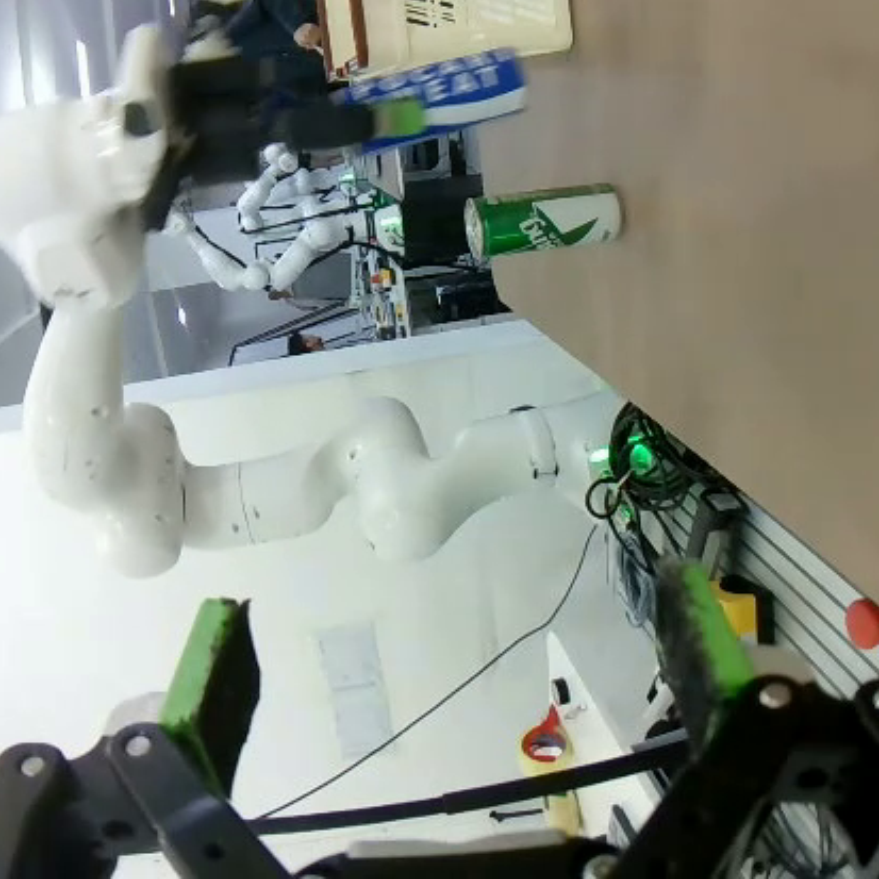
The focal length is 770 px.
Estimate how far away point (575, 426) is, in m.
1.005
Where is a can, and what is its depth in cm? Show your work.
Location: (565, 218)
Edges: (467, 229), (619, 211)
Apparent size = √((619 − 467)² + (229 − 211)²) = 153 px
True size ≈ 13.5 cm
Distance from the camera = focal length × true size ÷ apparent size = 770 × 13.5 ÷ 153 = 67.9 cm
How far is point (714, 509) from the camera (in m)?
0.806
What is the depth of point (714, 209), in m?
0.510
